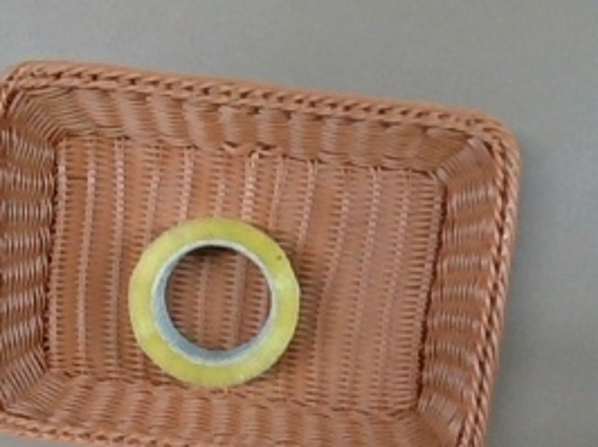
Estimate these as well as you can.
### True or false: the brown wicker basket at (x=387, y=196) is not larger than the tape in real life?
false

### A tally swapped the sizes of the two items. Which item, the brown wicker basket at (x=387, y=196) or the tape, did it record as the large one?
the tape

